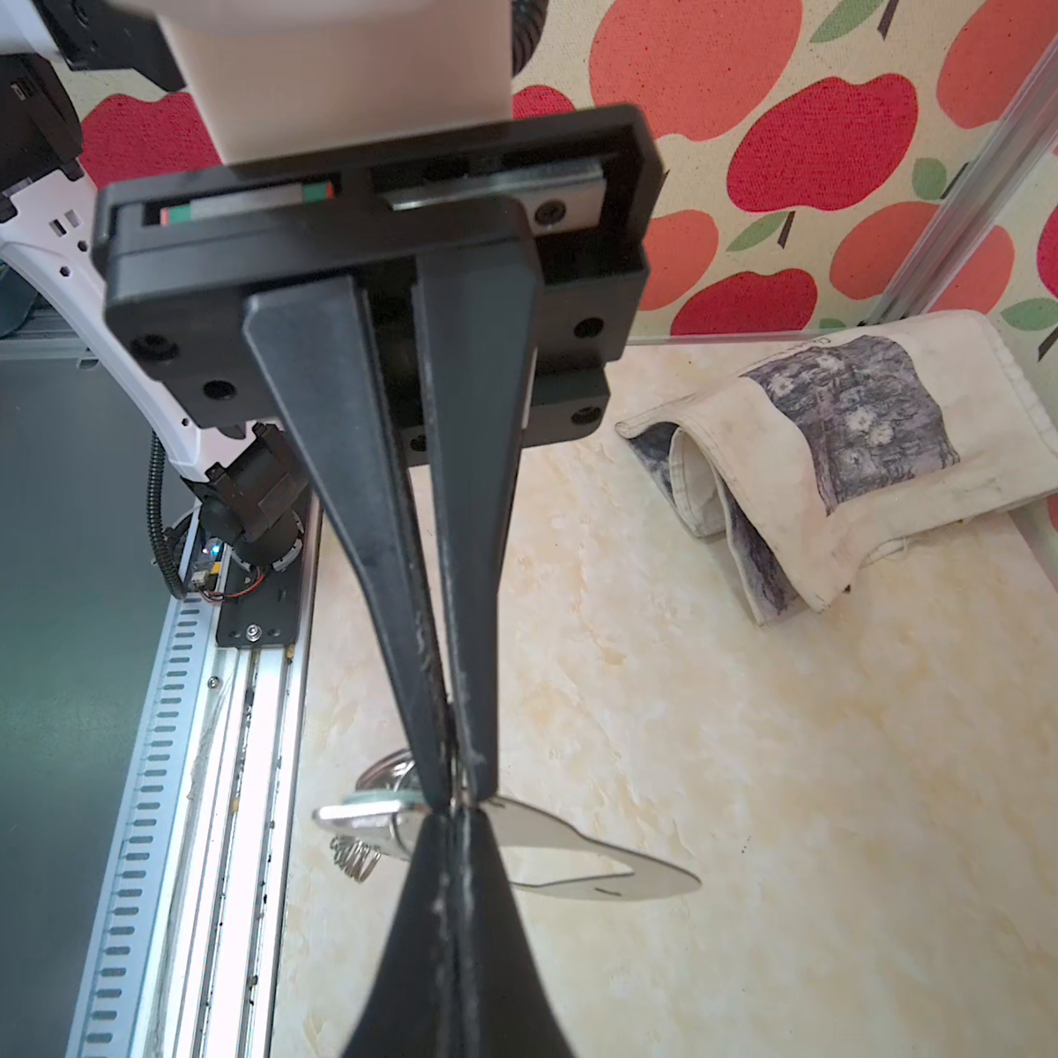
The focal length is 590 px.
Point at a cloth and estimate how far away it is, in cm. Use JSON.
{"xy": [887, 431], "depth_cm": 56.5}
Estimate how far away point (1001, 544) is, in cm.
58.8
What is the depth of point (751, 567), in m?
0.53
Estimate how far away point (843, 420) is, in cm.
56.4
